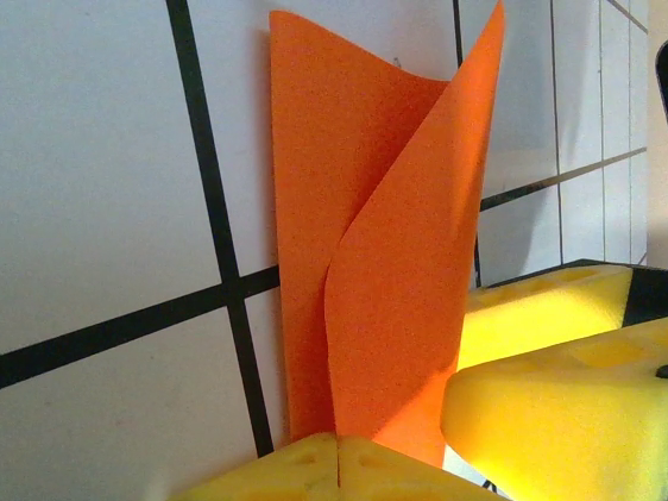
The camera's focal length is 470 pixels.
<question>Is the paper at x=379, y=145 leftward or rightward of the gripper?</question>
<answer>I'm going with right.</answer>
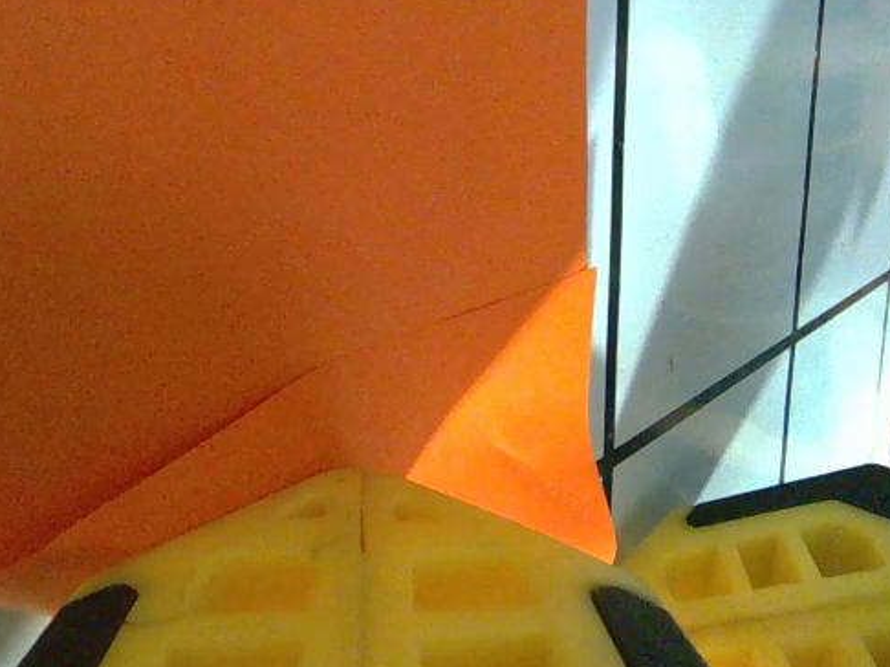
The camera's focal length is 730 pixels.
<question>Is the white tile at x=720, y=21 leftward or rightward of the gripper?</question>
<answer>I'm going with right.</answer>
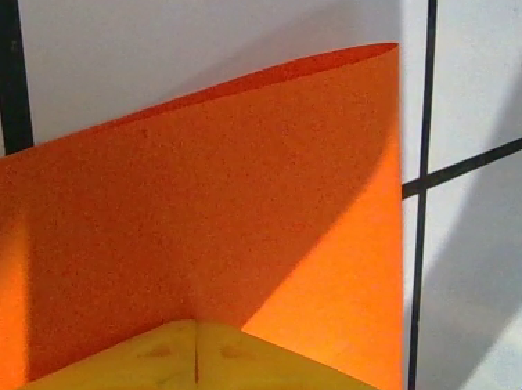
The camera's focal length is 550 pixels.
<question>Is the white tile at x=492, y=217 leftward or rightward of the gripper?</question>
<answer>I'm going with right.</answer>
